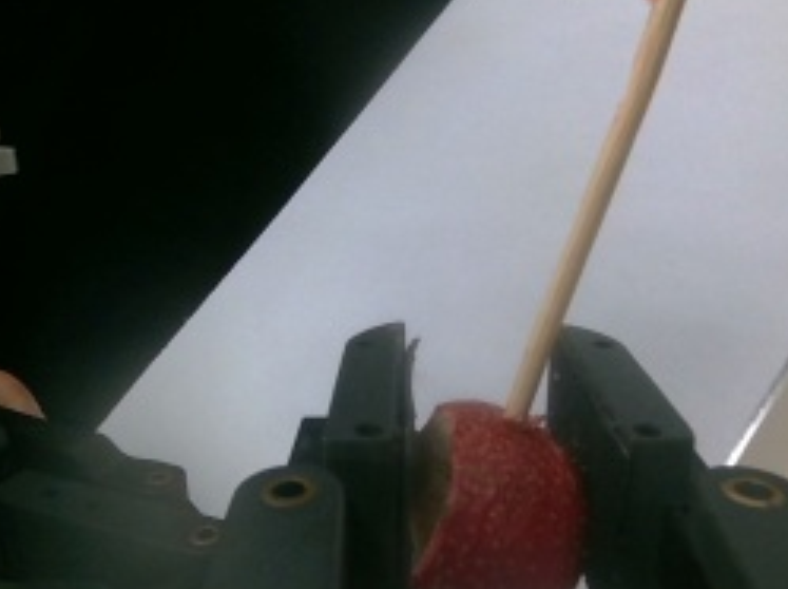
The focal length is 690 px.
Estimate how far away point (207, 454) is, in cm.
31.1
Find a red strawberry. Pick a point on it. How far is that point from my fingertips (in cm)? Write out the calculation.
Where the fingertips would meet: pixel (471, 378), depth: about 11.2 cm
Red strawberry: pixel (498, 495), depth: about 8.1 cm
Forward = object depth - fingertip depth = 8.1 - 11.2 = -3.1 cm
Right of the fingertips: about 0.1 cm
Down from the fingertips: about 1.2 cm
Distance = sqrt(forward^2 + right^2 + down^2) = sqrt((-3.1)^2 + 0.1^2 + 1.2^2) = 3.3 cm
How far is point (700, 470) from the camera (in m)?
0.075
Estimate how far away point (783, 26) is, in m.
0.240
